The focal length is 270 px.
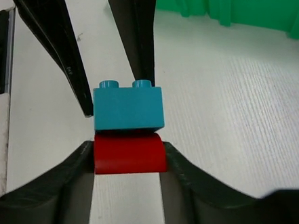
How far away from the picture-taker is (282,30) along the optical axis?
1.179 feet

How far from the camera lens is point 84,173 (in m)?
0.104

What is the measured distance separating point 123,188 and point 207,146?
0.384 feet

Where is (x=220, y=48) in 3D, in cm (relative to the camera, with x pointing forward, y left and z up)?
(37.5, -9.7, 8.8)

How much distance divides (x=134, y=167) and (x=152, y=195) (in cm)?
22.5

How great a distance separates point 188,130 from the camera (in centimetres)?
34.5

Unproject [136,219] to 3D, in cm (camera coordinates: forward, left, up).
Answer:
(32.2, 1.6, -13.0)

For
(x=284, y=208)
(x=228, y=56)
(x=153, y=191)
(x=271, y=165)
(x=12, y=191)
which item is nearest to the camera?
(x=284, y=208)

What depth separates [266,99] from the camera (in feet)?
1.098

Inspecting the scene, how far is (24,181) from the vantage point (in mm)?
377

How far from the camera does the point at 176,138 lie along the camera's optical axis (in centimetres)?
34.5

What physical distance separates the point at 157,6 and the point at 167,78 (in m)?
0.125

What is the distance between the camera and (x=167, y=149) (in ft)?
0.415

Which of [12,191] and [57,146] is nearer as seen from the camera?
[12,191]

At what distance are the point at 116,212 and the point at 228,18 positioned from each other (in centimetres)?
29.2

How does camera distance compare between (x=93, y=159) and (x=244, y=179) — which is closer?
(x=93, y=159)

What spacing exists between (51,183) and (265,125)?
11.52 inches

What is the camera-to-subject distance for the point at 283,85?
336mm

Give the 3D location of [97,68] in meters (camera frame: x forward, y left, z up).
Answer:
(0.416, 0.081, 0.069)

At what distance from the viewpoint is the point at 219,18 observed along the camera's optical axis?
37.4 cm

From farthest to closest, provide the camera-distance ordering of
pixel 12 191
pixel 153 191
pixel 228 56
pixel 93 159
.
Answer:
pixel 228 56 → pixel 153 191 → pixel 93 159 → pixel 12 191

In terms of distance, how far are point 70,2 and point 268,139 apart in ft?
1.326

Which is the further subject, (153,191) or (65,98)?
(65,98)
